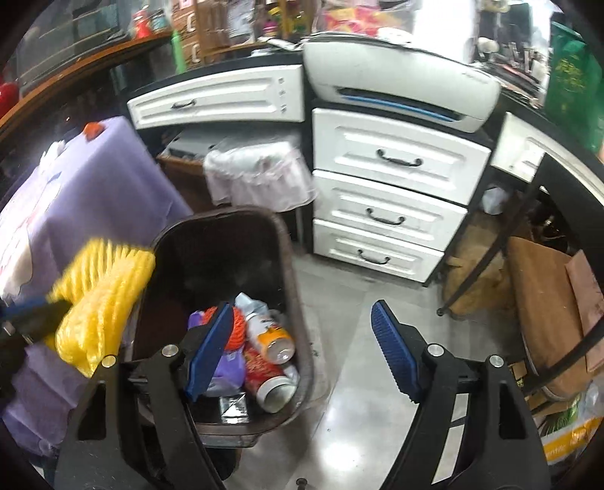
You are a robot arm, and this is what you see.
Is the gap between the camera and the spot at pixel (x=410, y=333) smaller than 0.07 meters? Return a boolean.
False

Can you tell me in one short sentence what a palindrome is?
A palindrome is a word or phrase that reads the same forwards and backwards.

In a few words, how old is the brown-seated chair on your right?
Can't tell from the photo.

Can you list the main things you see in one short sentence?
I see a dark bin with cans in it, a yellow fuzzy item, a purple cloth, white drawers, a printer and a chair.

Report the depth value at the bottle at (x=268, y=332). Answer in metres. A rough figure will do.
The bottle at (x=268, y=332) sits about 0.36 meters away.

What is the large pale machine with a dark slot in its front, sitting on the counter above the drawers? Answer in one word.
Printer

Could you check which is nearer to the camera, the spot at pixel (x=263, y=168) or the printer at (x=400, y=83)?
The printer at (x=400, y=83) is nearer the lens.

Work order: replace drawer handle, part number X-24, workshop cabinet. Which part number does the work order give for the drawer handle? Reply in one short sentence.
The part number for the drawer handle is X-24.

